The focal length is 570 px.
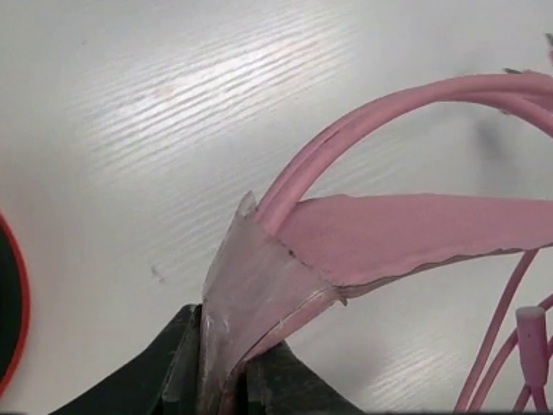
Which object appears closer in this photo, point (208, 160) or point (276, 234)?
point (276, 234)

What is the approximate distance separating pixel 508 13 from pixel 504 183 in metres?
0.115

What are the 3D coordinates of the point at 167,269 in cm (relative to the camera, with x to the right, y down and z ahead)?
(-6.1, 3.5, 31.4)

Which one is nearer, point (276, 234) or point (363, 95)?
point (276, 234)

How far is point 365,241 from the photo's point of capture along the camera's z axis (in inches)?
5.36

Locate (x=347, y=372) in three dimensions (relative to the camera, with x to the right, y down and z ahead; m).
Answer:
(0.042, 0.097, 0.331)

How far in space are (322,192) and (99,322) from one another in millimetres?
149

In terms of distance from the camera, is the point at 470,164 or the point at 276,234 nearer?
the point at 276,234

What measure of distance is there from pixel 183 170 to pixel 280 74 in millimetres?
84

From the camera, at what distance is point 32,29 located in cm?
31.5

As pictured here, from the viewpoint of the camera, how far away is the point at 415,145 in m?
0.365

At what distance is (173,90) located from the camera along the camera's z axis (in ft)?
1.083

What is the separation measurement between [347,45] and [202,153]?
115 millimetres

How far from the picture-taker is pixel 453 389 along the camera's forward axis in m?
0.347

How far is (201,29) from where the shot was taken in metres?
0.340

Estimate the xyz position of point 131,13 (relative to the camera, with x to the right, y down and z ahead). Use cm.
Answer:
(-8.3, -11.1, 33.1)

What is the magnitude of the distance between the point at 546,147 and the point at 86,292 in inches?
12.13

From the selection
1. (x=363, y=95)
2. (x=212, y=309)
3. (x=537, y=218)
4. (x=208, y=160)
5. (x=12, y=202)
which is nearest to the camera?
(x=212, y=309)

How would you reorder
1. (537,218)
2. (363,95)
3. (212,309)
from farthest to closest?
(363,95) → (537,218) → (212,309)

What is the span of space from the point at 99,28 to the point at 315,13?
13.0 cm

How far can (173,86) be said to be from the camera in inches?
13.01

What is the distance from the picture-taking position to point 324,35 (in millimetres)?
360

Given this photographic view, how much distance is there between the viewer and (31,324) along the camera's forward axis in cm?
29.0
